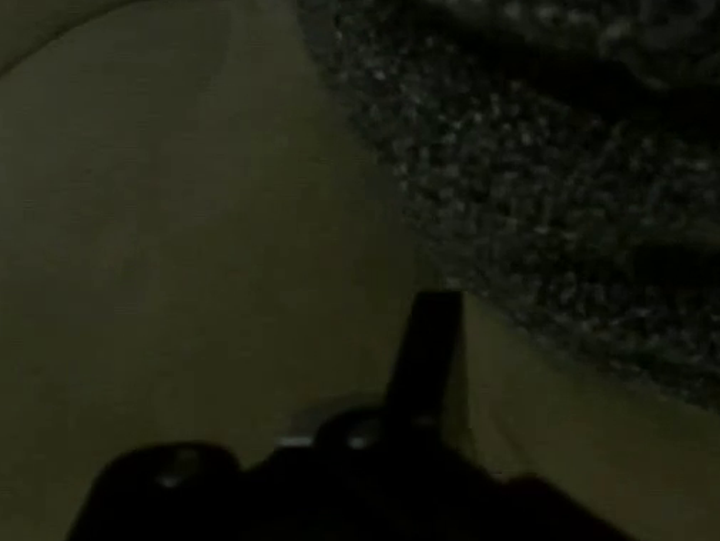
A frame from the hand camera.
Query: Distance of point [129, 414] from the lens (cm)? Digits only.
Result: 25.2
Query: Give me the depth of point [677, 24]. Use cm. Digits only.
Result: 11.9
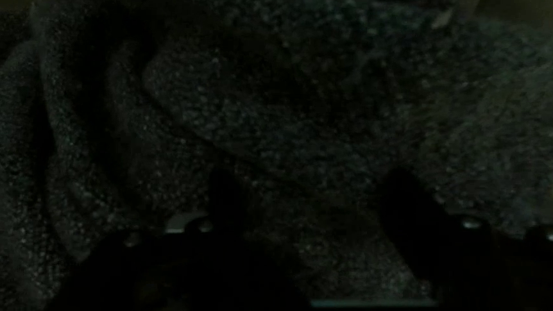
Query: Distance of point [152, 100] from the lens (cm)? Digits only.
Result: 17.5
Query: Give me the depth of point [374, 145]. Use cm. Digits only.
Result: 15.3
